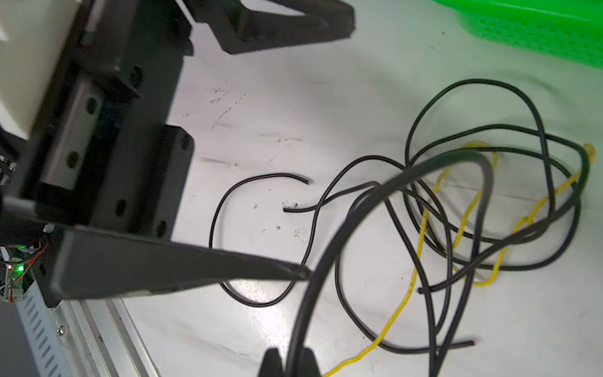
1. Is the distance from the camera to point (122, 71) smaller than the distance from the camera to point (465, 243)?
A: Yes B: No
A
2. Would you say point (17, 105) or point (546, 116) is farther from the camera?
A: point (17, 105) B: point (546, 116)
B
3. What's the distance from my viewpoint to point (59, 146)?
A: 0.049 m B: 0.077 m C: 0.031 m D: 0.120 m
D
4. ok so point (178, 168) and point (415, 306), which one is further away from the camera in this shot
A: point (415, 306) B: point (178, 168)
A
